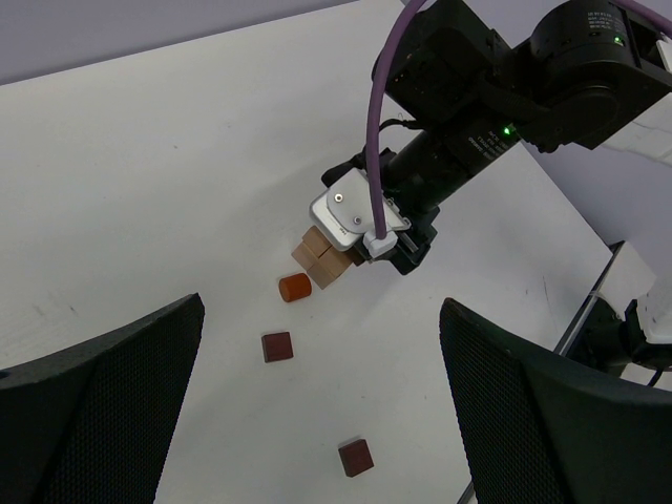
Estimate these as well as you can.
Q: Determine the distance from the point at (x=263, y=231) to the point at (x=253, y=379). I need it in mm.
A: 180 millimetres
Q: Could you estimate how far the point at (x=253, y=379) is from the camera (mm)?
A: 443 millimetres
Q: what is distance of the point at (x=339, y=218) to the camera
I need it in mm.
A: 282 millimetres
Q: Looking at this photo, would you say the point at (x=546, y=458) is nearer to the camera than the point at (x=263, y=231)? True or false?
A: true
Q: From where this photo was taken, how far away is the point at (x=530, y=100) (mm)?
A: 258 millimetres
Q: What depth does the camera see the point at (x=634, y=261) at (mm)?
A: 817 millimetres
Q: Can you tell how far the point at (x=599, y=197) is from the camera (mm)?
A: 823 millimetres
